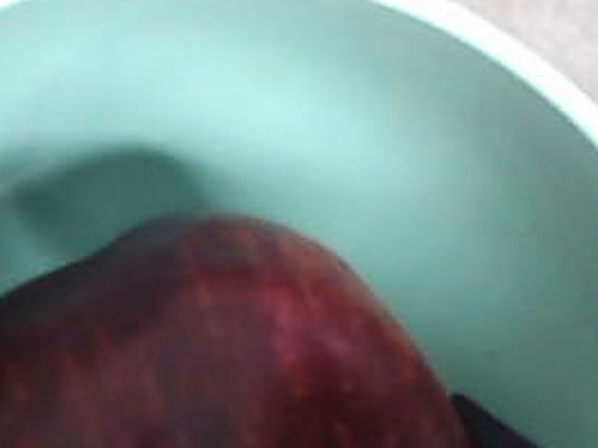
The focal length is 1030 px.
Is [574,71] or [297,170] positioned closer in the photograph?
[297,170]

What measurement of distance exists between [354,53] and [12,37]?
41mm

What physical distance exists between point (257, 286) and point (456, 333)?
0.167ft

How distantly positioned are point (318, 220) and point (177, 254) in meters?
0.050

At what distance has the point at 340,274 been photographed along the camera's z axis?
115 millimetres

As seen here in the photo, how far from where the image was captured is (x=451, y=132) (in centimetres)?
13.2

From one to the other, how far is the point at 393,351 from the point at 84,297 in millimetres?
33

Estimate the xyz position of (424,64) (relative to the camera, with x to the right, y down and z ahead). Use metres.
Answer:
(0.015, -0.019, 0.122)

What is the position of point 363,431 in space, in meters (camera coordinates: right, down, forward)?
(0.006, 0.020, 0.102)

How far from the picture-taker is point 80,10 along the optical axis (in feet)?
0.372

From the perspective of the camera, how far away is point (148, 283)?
108mm

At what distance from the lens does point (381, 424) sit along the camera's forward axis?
0.104m

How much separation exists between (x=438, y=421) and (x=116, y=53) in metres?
0.059

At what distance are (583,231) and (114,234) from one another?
6.8 centimetres

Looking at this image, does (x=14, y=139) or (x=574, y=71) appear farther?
(x=574, y=71)

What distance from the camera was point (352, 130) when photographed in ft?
0.463

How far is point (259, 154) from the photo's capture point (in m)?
0.150

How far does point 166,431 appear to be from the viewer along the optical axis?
0.097 m

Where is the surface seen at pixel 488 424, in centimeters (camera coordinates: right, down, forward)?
(2.0, 2.2, 11.6)

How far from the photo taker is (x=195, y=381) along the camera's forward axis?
9.9 centimetres
